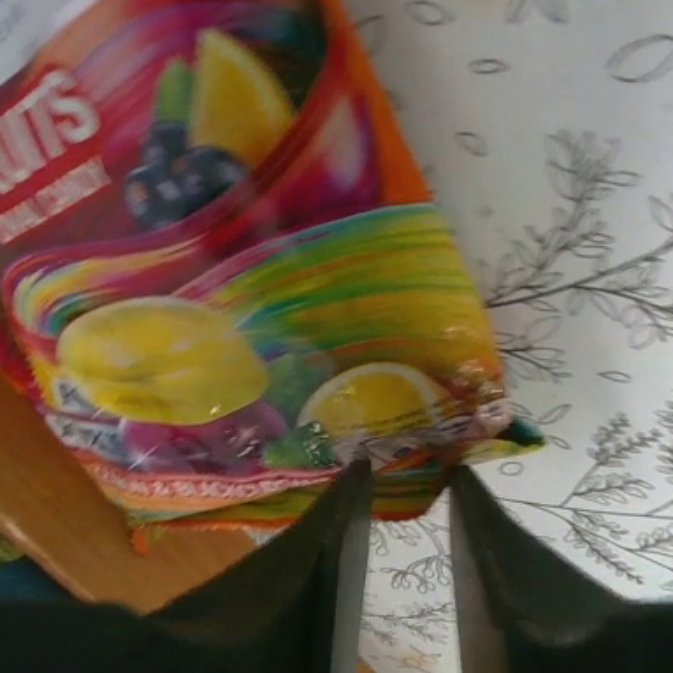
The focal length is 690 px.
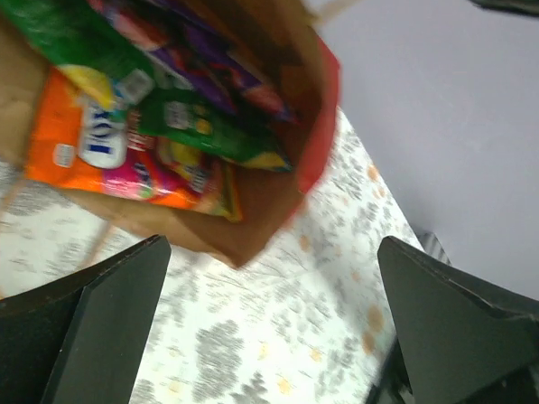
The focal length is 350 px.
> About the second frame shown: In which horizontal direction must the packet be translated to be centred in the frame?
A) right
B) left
A) right
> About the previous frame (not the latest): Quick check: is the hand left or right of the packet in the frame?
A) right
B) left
A) right
